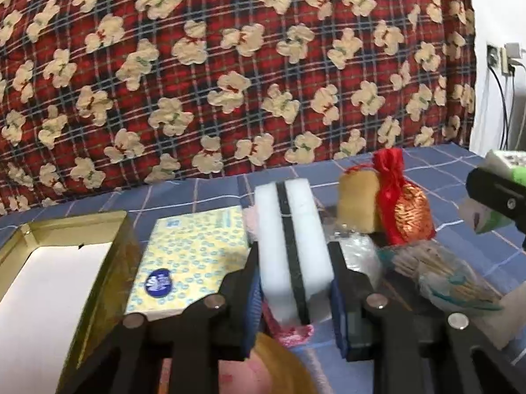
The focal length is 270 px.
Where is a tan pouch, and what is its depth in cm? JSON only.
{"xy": [358, 187], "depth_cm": 27.4}
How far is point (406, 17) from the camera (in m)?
0.461
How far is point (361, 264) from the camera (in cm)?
21.5
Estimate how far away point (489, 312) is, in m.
0.139
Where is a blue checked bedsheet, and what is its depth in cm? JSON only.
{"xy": [441, 168], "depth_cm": 48.0}
